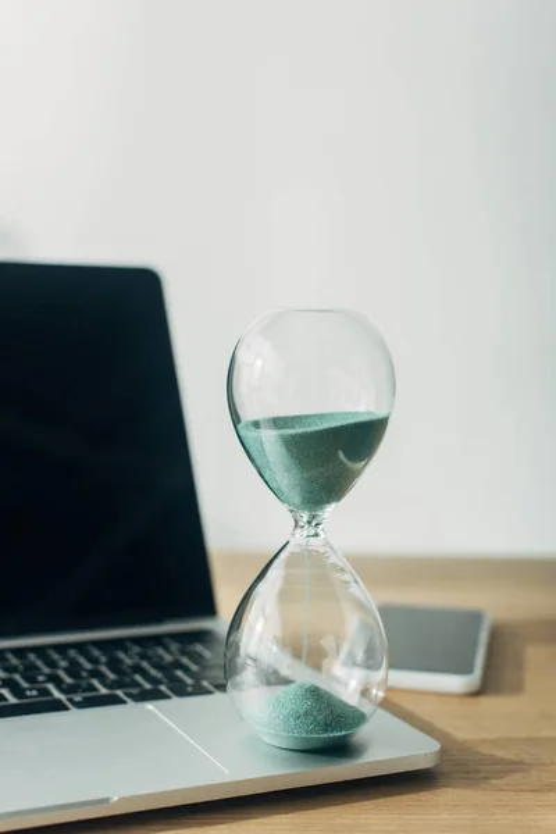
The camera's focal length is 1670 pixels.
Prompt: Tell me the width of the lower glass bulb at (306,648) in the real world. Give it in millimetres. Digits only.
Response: 55

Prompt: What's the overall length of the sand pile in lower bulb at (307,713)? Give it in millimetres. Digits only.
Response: 37

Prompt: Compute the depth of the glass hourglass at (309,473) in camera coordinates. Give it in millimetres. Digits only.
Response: 564

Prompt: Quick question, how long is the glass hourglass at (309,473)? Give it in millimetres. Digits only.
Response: 150

